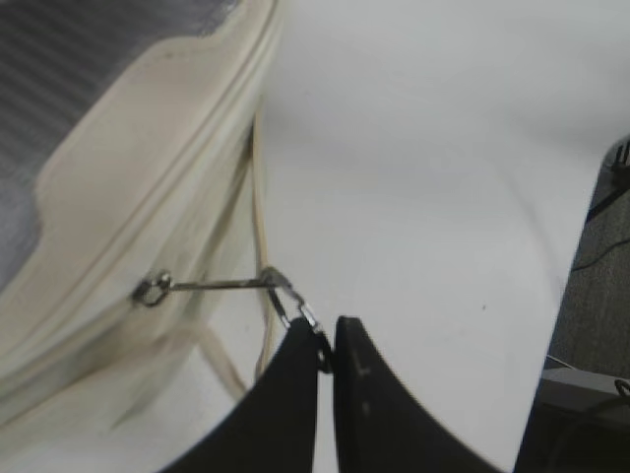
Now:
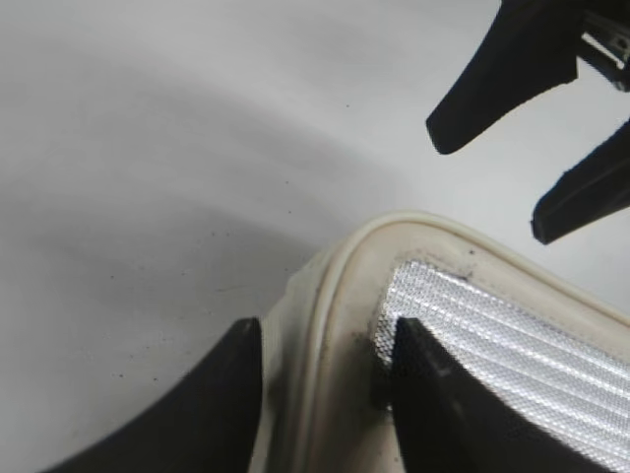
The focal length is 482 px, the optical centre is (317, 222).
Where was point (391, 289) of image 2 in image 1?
out of view
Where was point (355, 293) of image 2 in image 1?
out of view
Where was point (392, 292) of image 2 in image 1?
out of view
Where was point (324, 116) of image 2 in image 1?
out of view
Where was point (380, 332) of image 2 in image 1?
out of view
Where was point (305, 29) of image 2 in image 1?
out of view
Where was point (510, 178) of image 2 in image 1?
out of view
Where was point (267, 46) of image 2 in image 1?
out of view
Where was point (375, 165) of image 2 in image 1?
out of view
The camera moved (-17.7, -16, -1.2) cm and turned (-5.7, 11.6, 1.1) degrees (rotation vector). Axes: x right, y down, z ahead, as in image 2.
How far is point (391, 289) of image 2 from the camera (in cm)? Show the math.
In image 1: out of view, so can't triangulate
Depth ≈ 12.1 cm
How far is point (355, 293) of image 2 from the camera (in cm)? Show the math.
In image 1: out of view, so can't triangulate
Depth ≈ 11.4 cm
